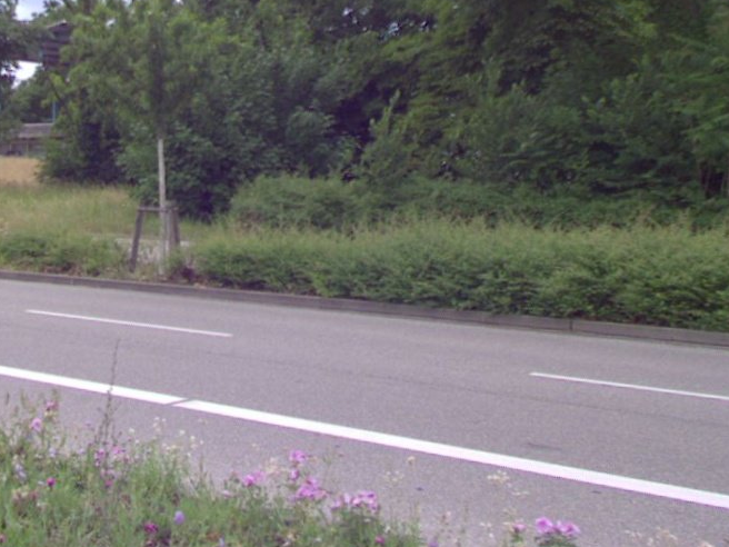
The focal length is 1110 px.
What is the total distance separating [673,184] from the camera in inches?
762

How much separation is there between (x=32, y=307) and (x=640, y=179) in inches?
425

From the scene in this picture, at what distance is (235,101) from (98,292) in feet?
42.0

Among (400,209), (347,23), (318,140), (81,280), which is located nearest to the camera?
(81,280)

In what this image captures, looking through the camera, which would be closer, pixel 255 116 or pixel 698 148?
pixel 698 148

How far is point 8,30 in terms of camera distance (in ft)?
118

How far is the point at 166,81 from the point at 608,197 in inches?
307

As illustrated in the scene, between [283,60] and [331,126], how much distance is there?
2.08 m

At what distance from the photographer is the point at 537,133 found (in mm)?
19540

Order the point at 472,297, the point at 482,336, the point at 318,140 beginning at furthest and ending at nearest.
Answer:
1. the point at 318,140
2. the point at 472,297
3. the point at 482,336

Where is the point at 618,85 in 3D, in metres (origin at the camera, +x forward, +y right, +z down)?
(20.21, 4.28, -3.20)

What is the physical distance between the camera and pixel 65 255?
1683cm

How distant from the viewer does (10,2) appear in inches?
1530

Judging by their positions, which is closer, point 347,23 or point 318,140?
point 318,140

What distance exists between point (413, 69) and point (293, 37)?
355 cm

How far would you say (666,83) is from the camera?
19742 millimetres

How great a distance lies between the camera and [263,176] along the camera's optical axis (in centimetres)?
2488

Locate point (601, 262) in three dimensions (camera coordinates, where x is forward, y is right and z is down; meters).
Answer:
(12.61, 2.44, -0.15)

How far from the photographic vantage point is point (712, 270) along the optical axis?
1198 centimetres

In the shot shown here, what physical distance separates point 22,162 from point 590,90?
32.1 metres

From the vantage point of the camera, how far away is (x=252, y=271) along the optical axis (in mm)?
14954

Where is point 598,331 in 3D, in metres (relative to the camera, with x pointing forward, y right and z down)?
(12.31, 2.33, 0.55)

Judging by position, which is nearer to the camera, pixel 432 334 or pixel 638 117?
pixel 432 334
